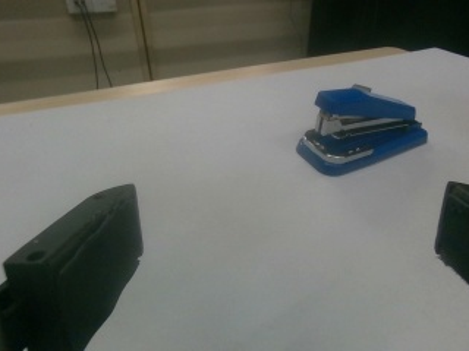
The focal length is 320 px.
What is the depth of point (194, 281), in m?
0.187
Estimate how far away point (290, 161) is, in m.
0.289
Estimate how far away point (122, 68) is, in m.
1.385
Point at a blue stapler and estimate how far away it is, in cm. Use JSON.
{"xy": [367, 129], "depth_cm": 28.9}
